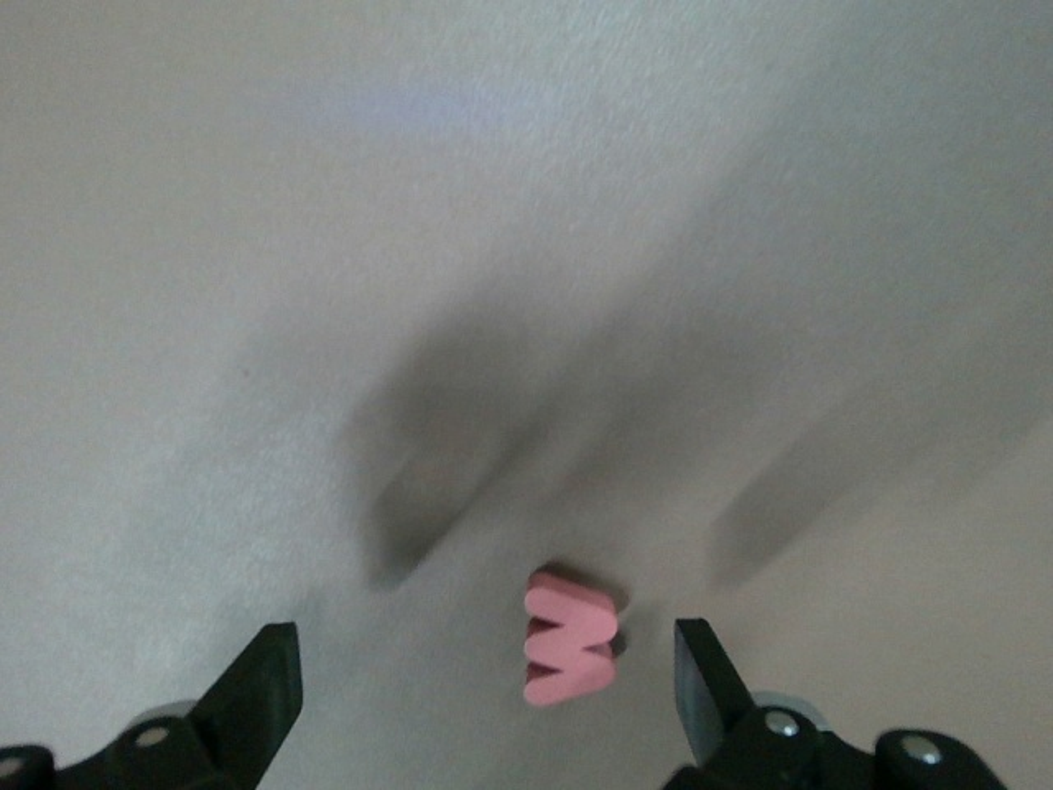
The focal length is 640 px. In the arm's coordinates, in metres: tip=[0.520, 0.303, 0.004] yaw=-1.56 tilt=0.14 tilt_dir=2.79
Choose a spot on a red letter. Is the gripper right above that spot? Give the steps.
Red letter: pixel (570, 636)
Going straight down, the gripper lands at: (491, 611)
Gap right in the image ≈ 0.021 m
Gap up in the image ≈ -0.002 m
Image right, in the arm's axes = (cos(yaw), sin(yaw)) = (cos(-1.56), sin(-1.56)) = (0.011, -1.000)
Image up, in the arm's axes = (-sin(yaw), cos(yaw)) = (1.000, 0.011)
Move = gap right * image right + gap up * image up = 0.021 * (0.011, -1.000) + (-0.002) * (1.000, 0.011) = (-0.002, -0.021) m
Goal = tip + move = (0.520, 0.303) + (-0.002, -0.021) = (0.518, 0.282) m
Distance to move = sqrt((-0.002)^2 + (-0.021)^2) = 0.021 m
Lined up (within 0.02 m)? 0.021 >= 0.02, so no
